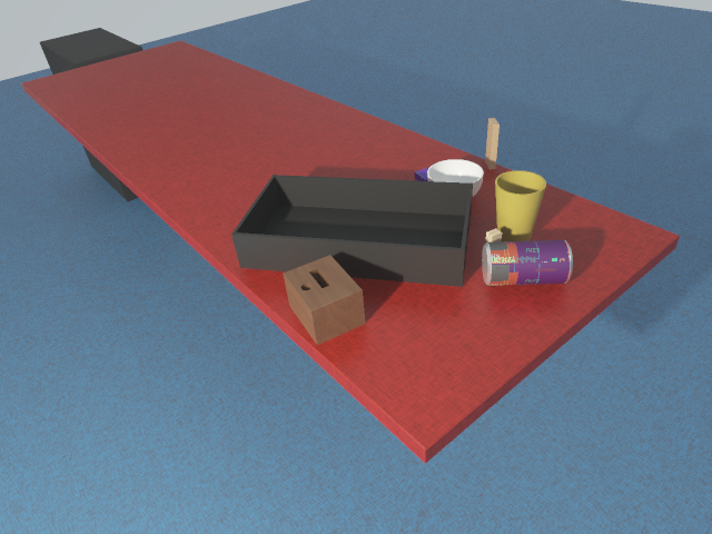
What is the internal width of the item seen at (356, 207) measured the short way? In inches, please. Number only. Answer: 7.4
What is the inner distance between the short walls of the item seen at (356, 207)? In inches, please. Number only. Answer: 14.3
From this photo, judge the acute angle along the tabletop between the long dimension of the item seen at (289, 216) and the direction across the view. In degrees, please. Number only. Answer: 13
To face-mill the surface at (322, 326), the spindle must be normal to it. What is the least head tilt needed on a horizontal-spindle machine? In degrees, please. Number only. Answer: 0
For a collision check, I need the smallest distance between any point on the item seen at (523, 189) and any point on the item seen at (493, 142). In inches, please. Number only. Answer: 7.9
